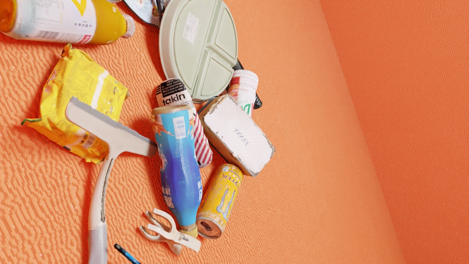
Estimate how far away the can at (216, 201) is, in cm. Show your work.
Edges: (231, 164), (205, 238)
True span ≈ 14.8 cm
Span in pixels = √((231 - 205)² + (238 - 164)²) = 78 px
Focal length ≈ 340 px
Distance from the camera = focal length · true span / span in pixels = 340 · 14.8 / 78 = 64.5 cm
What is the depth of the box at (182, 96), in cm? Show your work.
Edges: (163, 81), (211, 162)
True span ≈ 16.9 cm
Span in pixels = √((211 - 163)² + (162 - 81)²) = 94 px
Distance from the camera = focal length · true span / span in pixels = 340 · 16.9 / 94 = 61.1 cm
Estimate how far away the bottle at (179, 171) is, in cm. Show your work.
Edges: (170, 106), (187, 234)
True span ≈ 20.8 cm
Span in pixels = √((187 - 170)² + (234 - 106)²) = 129 px
Distance from the camera = focal length · true span / span in pixels = 340 · 20.8 / 129 = 54.8 cm
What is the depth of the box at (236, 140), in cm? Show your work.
Edges: (206, 103), (263, 166)
True span ≈ 17.3 cm
Span in pixels = √((263 - 206)² + (166 - 103)²) = 85 px
Distance from the camera = focal length · true span / span in pixels = 340 · 17.3 / 85 = 69.2 cm
